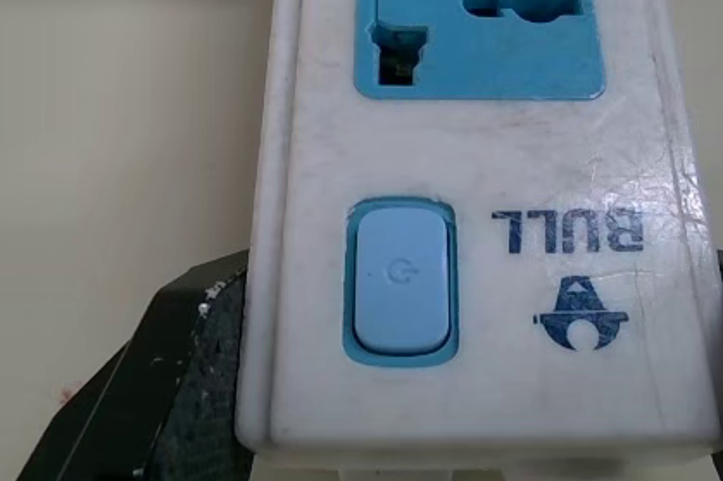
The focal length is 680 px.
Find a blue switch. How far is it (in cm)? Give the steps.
Position in the image: (402, 242)
Edge pixels: (402, 200), (402, 356)
Apparent span = 356 − 200 = 156 px
Physical span ≈ 1.8 cm
Distance from the camera = focal length × physical span / apparent span = 680 × 1.8 / 156 = 7.8 cm
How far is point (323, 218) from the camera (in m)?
0.082
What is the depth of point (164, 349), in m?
0.068
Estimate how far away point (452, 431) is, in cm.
7.2
